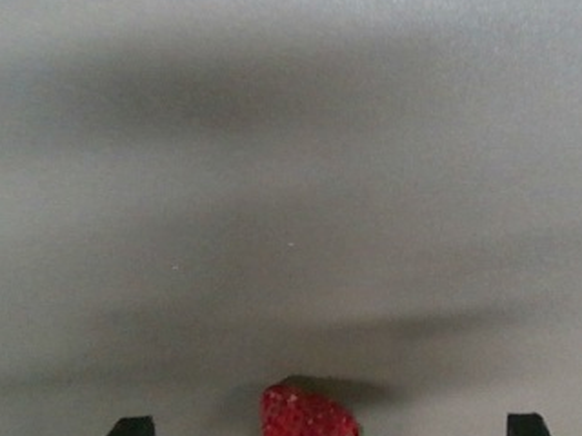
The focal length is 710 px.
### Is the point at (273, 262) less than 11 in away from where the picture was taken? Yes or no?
yes

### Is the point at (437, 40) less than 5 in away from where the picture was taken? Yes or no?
no

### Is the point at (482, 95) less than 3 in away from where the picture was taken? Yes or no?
no

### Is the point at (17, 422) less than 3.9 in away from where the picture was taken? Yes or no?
no

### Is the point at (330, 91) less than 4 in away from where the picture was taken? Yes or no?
no

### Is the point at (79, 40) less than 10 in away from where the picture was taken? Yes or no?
yes

